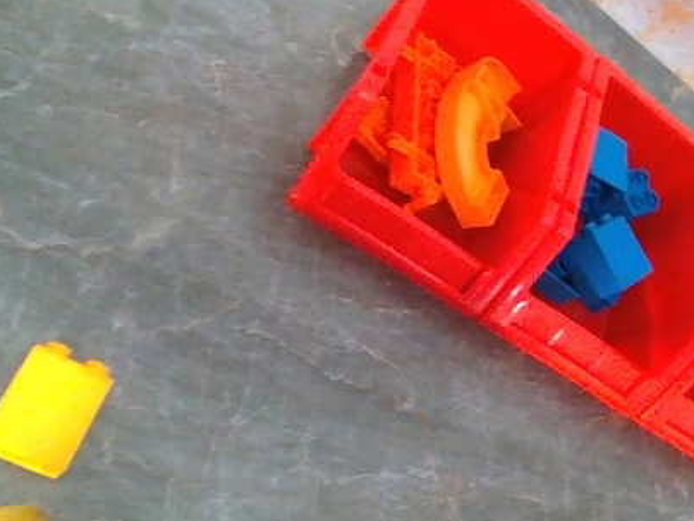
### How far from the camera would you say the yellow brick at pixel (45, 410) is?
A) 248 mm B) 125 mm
A) 248 mm

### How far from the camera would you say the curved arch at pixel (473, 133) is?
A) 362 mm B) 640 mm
A) 362 mm

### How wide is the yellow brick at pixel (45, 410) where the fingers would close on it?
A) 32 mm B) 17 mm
A) 32 mm

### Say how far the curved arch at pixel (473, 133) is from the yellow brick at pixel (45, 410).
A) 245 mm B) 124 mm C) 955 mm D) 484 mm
A) 245 mm

